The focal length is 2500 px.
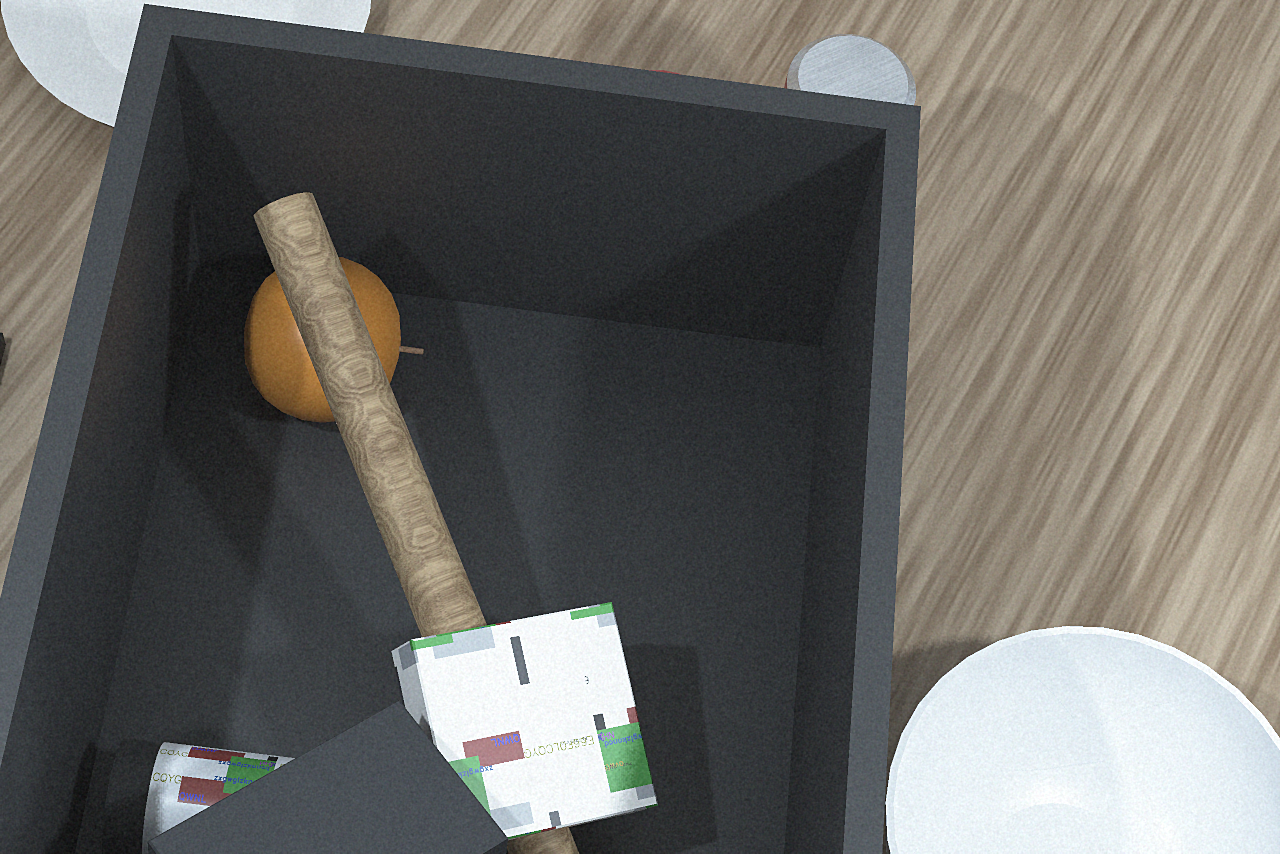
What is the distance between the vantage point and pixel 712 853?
3.242ft

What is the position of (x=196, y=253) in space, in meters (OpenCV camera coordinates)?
(-0.191, -0.075, 1.078)

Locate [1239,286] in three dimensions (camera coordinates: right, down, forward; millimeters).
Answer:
(274, -64, 1142)

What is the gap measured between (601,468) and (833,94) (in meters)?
0.19

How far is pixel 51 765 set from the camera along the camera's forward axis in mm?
894

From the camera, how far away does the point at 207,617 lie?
101.7 cm

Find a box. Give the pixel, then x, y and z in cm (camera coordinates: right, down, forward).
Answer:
(533,717), at (-4.0, 10.8, 93.1)

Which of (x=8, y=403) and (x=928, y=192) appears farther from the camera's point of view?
(x=928, y=192)

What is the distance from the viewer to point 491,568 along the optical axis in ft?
3.41

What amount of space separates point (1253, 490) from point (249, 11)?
0.51 metres

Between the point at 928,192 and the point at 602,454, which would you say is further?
the point at 928,192

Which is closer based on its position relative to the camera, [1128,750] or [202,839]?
[202,839]

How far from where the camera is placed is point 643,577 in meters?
1.04

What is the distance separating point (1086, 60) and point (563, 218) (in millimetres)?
308

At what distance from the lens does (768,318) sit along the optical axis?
1.09m

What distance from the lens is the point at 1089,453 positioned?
109.3cm

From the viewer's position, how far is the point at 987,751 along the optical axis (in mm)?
1003

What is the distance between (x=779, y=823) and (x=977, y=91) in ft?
1.25
